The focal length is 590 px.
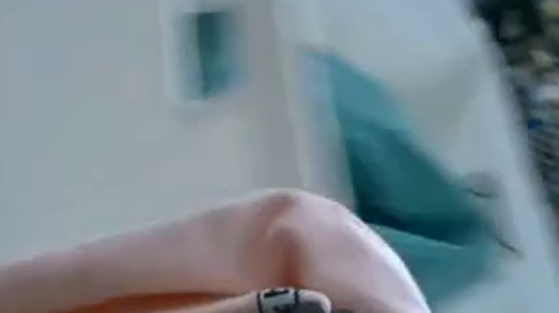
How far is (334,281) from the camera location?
120 mm

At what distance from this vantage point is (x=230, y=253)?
127 mm

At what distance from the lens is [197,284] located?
0.422ft

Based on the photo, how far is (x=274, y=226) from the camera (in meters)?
0.12

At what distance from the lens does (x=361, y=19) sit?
1.448ft
